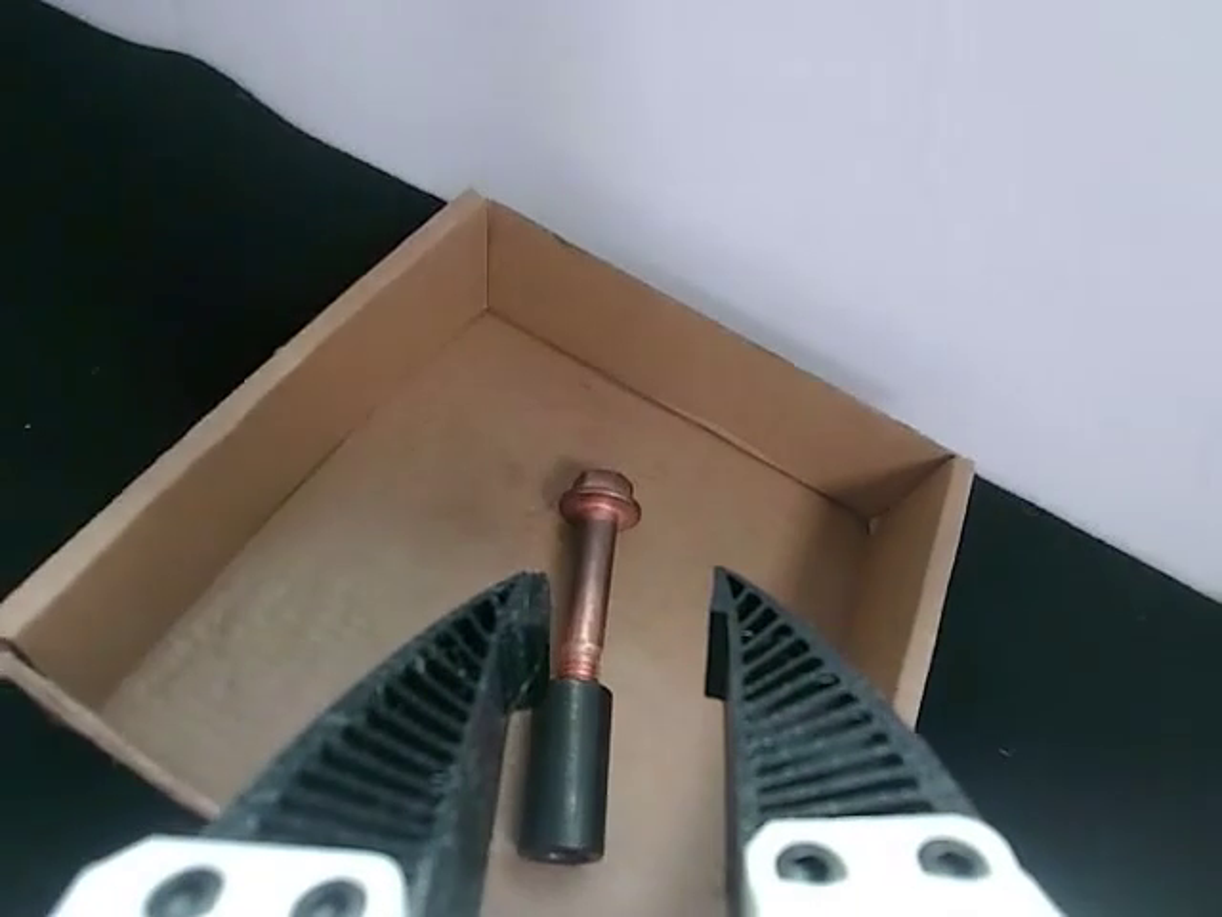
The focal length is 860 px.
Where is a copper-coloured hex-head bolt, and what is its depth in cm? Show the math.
Position in the image: (600, 505)
Edge pixels: (598, 673), (600, 471)
Apparent size = sqrt((600 - 598)^2 + (673 - 471)^2) = 202 px
Real size: about 4.9 cm
Distance = focal length * real size / apparent size = 860 * 4.9 / 202 = 20.9 cm
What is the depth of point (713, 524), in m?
0.23
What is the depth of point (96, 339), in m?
0.22
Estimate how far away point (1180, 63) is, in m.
0.18
